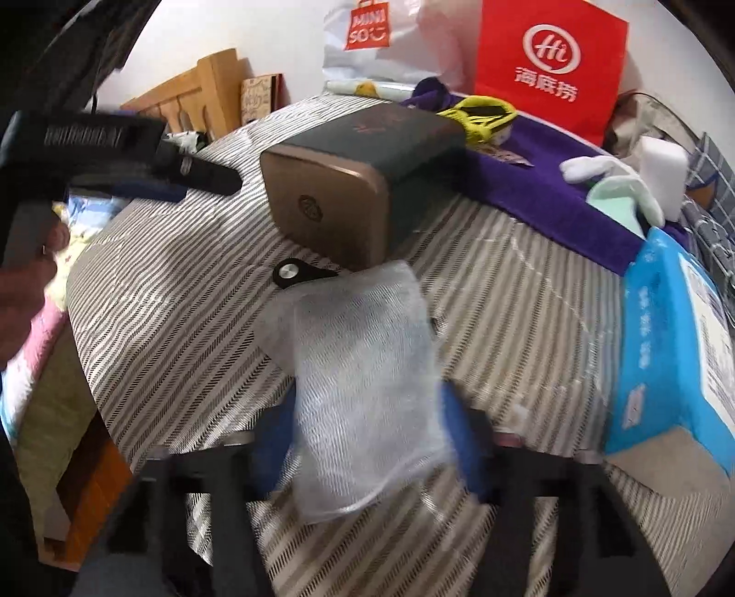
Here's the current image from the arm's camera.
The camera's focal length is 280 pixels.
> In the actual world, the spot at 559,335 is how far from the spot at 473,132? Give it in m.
0.175 meters.
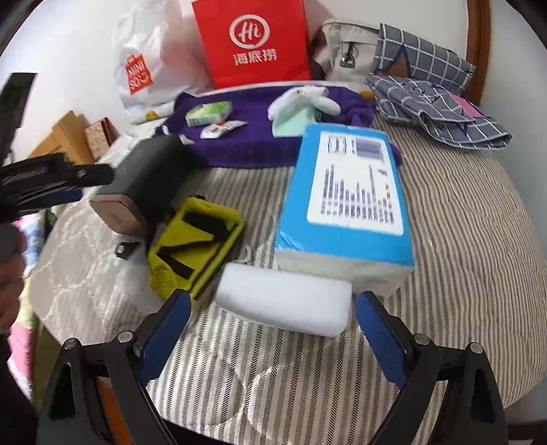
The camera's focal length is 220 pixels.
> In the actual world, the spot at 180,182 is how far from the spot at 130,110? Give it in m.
0.443 meters.
